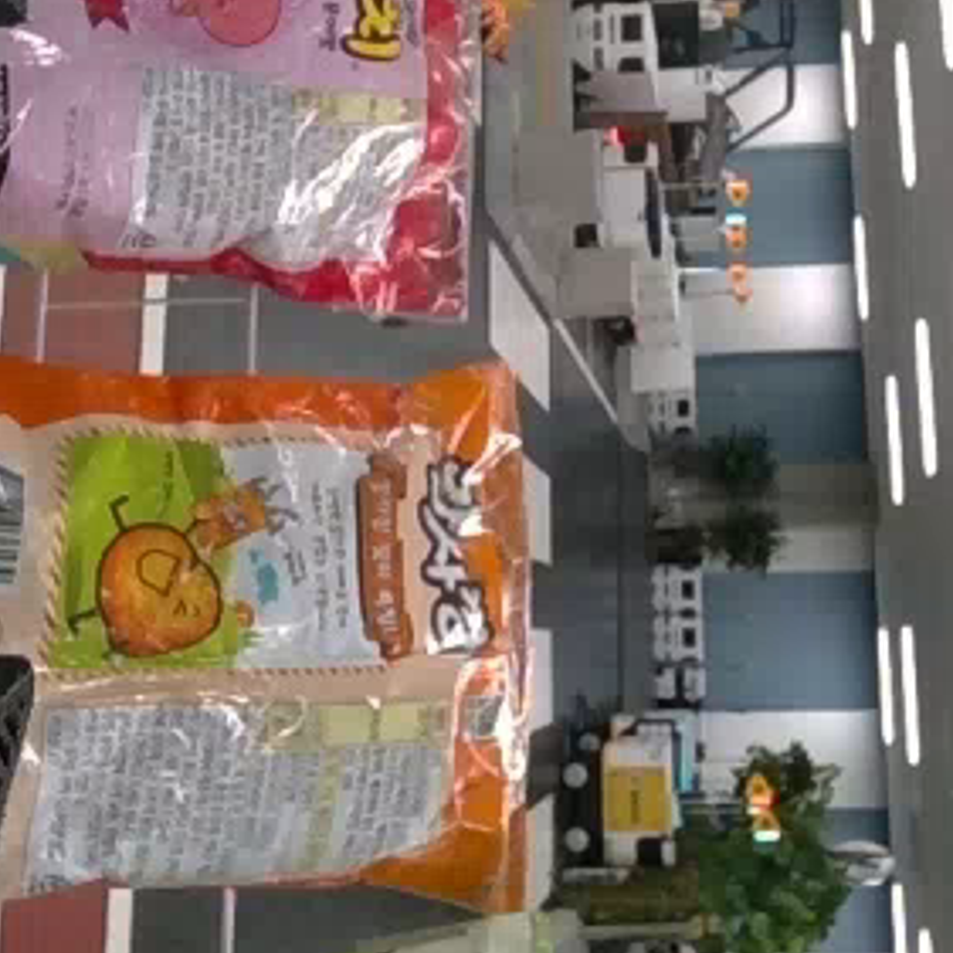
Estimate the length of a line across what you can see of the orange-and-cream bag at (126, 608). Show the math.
True size: about 13.2 cm
Edges: (117, 880), (134, 379)
Size in pixels = sqrt((134 - 117)^2 + (880 - 379)^2) = 501 px
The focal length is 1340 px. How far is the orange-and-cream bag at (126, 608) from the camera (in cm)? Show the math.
Distance = focal length * true size / size in pixels = 1340 * 13.2 / 501 = 35.3 cm
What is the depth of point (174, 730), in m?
0.349
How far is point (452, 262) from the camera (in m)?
0.436
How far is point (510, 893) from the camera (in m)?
0.410
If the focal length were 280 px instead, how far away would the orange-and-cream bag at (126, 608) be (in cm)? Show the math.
Distance = focal length * true size / size in pixels = 280 * 13.2 / 501 = 7.4 cm
